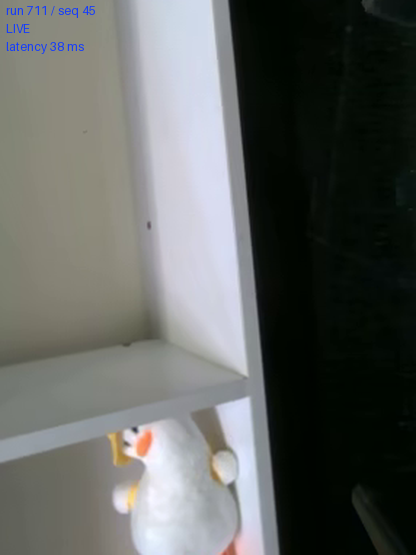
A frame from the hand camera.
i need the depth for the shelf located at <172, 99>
367 mm

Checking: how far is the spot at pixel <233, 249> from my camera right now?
310 mm

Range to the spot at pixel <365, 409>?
349 mm

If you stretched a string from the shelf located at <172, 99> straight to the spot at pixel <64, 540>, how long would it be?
393 mm

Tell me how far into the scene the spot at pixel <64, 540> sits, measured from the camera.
439 mm

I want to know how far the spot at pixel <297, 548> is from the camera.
468 mm

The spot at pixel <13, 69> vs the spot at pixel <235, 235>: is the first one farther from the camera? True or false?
true

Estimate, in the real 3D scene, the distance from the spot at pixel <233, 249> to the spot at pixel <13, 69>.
276 mm

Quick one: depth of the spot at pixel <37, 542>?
430 mm

